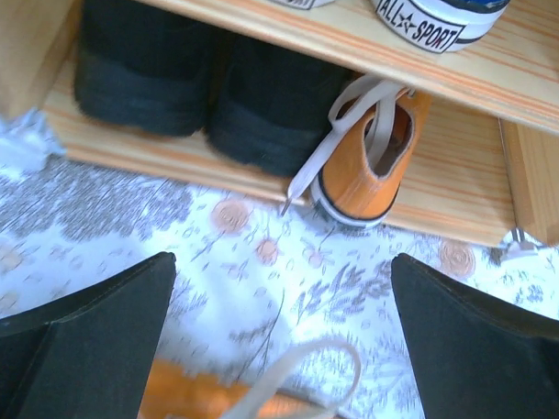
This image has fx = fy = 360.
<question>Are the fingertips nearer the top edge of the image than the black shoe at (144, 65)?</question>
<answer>no</answer>
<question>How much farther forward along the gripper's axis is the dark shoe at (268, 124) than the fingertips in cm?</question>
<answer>10.8</answer>
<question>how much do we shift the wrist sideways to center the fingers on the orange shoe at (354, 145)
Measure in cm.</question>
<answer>4.6 right</answer>
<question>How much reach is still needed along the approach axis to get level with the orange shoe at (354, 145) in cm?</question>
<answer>10.3</answer>
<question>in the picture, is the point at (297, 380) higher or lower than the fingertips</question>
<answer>lower</answer>
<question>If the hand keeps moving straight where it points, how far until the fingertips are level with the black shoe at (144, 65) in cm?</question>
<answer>11.7</answer>
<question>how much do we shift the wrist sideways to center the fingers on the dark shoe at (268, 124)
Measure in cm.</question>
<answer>1.0 left</answer>
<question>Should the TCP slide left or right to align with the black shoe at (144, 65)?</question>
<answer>left</answer>
